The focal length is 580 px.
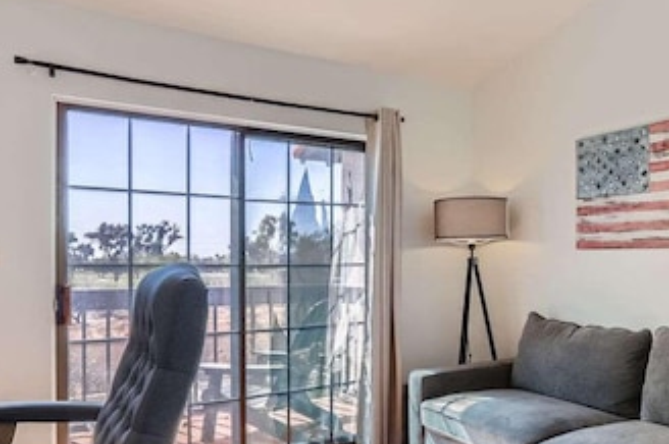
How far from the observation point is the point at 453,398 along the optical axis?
300 cm

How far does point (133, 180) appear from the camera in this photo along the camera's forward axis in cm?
329

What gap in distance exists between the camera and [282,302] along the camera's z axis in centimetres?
358

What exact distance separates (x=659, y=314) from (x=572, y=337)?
469mm

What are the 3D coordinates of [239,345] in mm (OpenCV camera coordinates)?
(-519, 724, 3433)

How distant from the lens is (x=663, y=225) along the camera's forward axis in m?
2.73

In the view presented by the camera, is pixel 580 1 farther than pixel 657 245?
Yes

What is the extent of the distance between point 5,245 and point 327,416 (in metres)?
1.96

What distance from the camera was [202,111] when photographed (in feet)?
11.0

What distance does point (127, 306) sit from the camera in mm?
3236

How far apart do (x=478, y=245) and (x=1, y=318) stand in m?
2.72

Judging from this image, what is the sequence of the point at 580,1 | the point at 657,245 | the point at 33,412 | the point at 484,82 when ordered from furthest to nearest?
the point at 484,82 → the point at 580,1 → the point at 657,245 → the point at 33,412

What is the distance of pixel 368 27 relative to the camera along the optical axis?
133 inches

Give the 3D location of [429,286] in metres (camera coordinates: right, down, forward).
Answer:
(0.66, 0.45, 3.88)

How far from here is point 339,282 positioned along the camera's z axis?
374 centimetres

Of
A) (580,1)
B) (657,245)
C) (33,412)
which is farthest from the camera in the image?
(580,1)

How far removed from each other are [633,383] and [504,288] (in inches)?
52.0

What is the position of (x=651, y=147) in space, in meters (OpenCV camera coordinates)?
(1.65, -0.39, 2.82)

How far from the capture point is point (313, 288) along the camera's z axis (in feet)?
12.1

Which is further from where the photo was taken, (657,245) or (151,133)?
(151,133)

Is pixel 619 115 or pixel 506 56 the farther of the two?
pixel 506 56

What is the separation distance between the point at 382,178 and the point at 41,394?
6.90ft

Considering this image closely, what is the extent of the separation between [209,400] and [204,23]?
2031 mm
